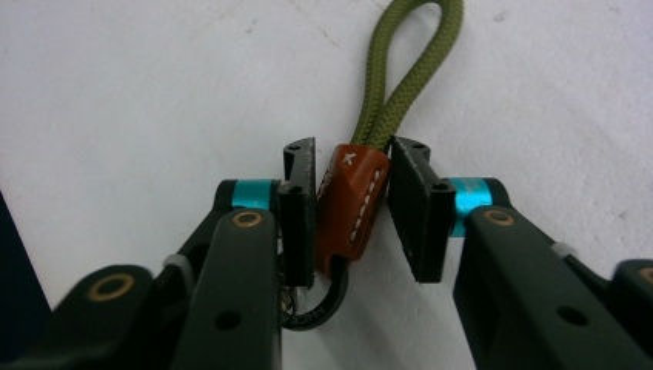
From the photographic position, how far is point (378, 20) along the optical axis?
0.423 ft

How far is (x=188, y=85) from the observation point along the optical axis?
136 millimetres

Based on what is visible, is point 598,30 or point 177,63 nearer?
point 598,30

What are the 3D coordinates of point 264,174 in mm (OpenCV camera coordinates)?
(-23, -3, 122)

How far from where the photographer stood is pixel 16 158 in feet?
0.471

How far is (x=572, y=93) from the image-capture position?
0.107 metres

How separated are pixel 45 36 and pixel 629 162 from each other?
0.240 m

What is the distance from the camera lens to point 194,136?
0.428 feet

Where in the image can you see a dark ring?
(321, 307)

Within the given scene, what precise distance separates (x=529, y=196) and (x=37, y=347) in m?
0.117

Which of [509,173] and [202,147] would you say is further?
[202,147]

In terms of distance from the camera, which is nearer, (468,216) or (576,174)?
(468,216)

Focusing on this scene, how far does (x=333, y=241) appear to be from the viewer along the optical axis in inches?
3.82

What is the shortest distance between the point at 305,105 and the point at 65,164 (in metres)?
0.104

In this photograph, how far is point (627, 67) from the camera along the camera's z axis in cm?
10.6

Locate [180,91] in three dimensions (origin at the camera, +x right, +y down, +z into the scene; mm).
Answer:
(-59, -38, 136)

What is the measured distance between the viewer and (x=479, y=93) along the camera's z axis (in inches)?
4.43

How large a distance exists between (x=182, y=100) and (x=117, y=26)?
0.179ft
